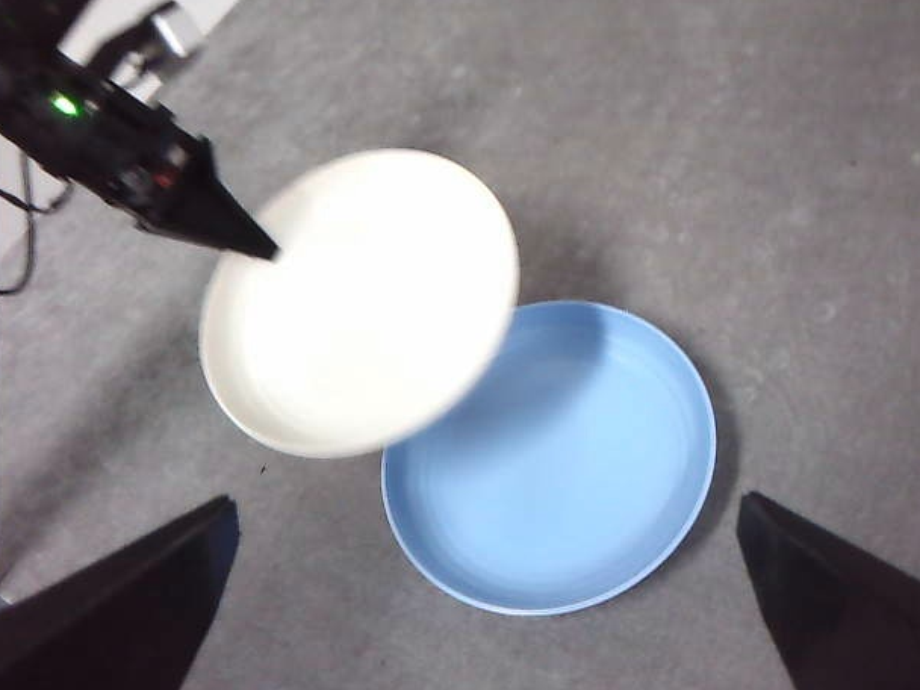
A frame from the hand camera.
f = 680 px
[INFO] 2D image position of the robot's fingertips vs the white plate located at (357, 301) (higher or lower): Lower
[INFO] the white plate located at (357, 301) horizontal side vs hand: Left
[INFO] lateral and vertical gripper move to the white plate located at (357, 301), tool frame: Left: 79 millimetres / down: 49 millimetres
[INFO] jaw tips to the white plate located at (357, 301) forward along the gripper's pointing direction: 291 millimetres
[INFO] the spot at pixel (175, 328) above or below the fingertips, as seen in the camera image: Above
